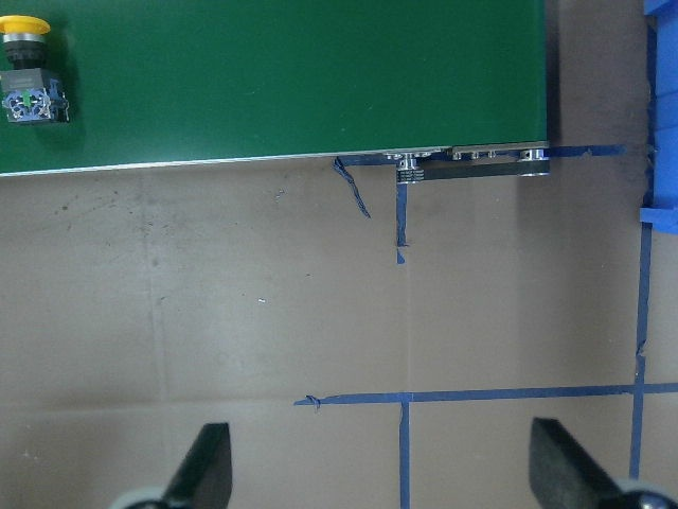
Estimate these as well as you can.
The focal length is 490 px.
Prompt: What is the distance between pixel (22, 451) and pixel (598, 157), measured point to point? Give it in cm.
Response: 65.5

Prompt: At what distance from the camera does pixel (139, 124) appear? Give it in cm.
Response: 40.1

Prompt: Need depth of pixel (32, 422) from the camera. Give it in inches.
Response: 20.1

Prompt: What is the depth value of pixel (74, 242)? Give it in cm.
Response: 48.5

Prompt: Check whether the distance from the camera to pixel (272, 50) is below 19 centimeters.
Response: No.

